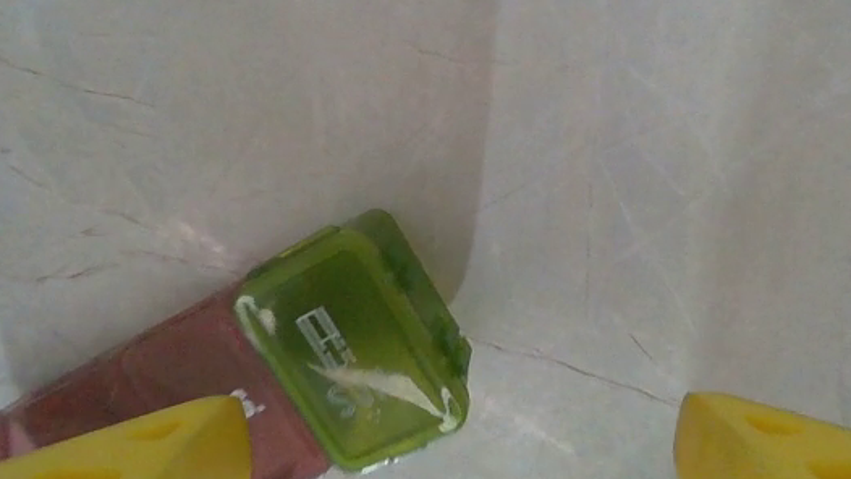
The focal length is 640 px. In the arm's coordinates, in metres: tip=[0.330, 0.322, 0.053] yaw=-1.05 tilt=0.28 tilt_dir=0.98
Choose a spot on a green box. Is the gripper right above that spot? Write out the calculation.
Green box: pixel (353, 340)
Spot straight below the gripper: (473, 361)
Offset right in the picture: about -0.020 m
Offset up in the picture: about 0.006 m
Picture right, in the arm's axes = (cos(yaw), sin(yaw)) = (cos(-1.05), sin(-1.05)) = (0.498, -0.867)
Picture up, in the arm's axes = (-sin(yaw), cos(yaw)) = (0.867, 0.498)
Move = offset right * picture right + offset up * picture up = -0.020 * (0.498, -0.867) + 0.006 * (0.867, 0.498) = (-0.005, 0.020) m
New position = tip + move = (0.330, 0.322) + (-0.005, 0.020) = (0.325, 0.342) m
Length of the move = sqrt((-0.005)^2 + 0.020^2) = 0.021 m
Lined up (within 0.02 m)? 0.021 >= 0.02, so no
